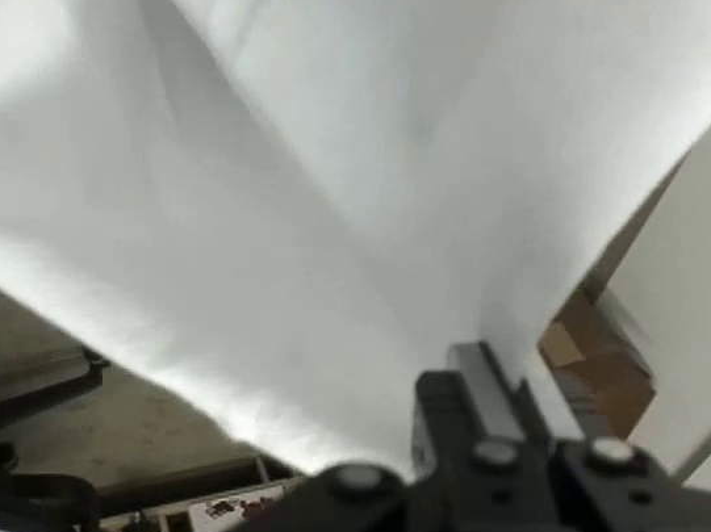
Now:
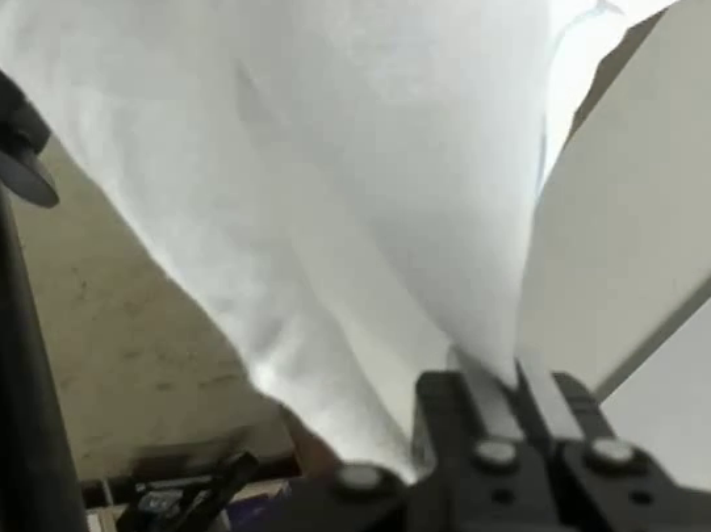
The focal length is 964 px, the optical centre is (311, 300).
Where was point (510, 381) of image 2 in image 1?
on the gripper
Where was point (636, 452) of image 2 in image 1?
on the gripper
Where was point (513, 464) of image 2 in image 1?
on the gripper
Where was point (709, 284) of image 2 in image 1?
out of view
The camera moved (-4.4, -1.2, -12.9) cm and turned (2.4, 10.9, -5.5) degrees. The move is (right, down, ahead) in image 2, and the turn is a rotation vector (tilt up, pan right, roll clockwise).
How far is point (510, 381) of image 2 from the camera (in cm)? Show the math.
Match in image 1: it moves with the camera, so can't triangulate
Depth ≈ 15.4 cm
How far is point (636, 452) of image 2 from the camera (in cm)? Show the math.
Match in image 1: it moves with the camera, so can't triangulate
Depth ≈ 12.9 cm
